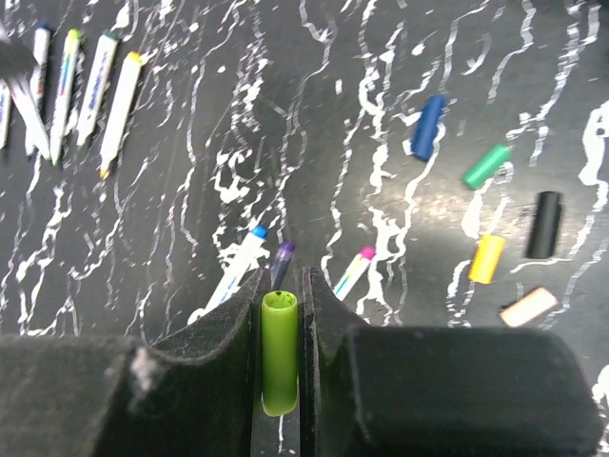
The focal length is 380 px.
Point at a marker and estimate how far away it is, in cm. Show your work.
Position in the image: (131, 66)
Edges: (101, 177), (136, 52)
Span in the image = √((136 − 101)² + (177 − 52)²) = 130 px
Physical span ≈ 11.4 cm
Depth = focal length × physical span / span in the image = 380 × 11.4 / 130 = 33.3 cm
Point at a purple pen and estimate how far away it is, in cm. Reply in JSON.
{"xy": [286, 248], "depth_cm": 28.0}
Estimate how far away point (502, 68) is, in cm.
23.9
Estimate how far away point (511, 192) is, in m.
0.237
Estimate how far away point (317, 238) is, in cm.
27.9
